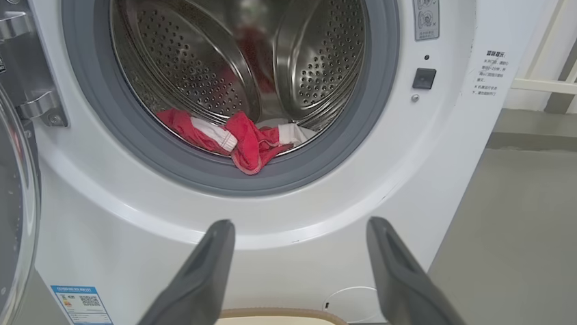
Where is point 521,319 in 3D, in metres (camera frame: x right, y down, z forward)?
(0.494, 0.330, 0.644)

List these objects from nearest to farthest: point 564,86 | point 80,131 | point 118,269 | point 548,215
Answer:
point 80,131, point 118,269, point 548,215, point 564,86

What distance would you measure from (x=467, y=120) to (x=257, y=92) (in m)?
0.482

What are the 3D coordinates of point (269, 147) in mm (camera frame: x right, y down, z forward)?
(-28, -21, 512)

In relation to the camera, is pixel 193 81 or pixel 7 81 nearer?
pixel 7 81

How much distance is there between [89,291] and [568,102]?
201.8cm

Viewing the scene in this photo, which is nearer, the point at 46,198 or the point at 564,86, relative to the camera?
the point at 46,198

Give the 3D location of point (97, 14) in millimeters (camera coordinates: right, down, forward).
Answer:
(-187, -145, 344)

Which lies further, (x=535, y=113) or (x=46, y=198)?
(x=535, y=113)

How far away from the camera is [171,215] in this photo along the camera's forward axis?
463mm

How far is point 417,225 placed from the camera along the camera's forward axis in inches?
18.39

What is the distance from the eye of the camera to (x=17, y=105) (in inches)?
12.79

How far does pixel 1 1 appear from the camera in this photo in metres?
0.320

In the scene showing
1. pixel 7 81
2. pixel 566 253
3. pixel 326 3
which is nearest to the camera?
pixel 7 81

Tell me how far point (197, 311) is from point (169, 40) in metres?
0.723

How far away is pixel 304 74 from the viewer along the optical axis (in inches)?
29.88

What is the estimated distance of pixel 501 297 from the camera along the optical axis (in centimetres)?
68.8

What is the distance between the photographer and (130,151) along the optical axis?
0.410 m

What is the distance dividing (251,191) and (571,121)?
5.567 feet

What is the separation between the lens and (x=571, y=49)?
133.8cm

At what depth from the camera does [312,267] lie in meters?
0.501

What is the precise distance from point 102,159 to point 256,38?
16.63 inches

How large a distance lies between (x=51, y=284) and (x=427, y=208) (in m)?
0.578
